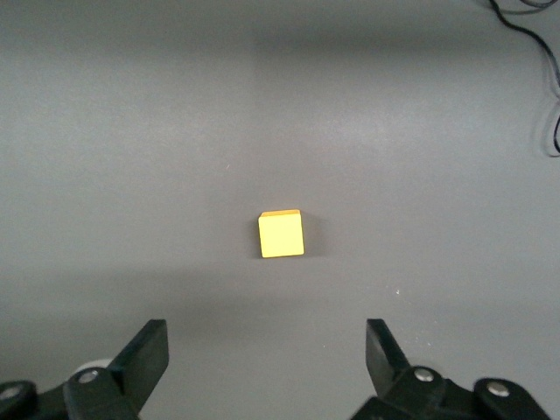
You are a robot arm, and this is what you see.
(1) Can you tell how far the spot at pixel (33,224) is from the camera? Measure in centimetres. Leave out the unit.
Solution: 46.0
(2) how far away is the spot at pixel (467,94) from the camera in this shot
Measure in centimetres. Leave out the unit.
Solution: 43.4
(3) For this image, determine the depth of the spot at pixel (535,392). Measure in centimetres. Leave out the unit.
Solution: 47.2
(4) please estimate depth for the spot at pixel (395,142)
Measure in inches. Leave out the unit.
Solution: 17.4
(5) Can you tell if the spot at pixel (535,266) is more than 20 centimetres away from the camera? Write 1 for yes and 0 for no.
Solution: 1
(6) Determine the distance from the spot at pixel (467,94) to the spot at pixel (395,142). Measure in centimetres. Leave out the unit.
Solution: 11.1
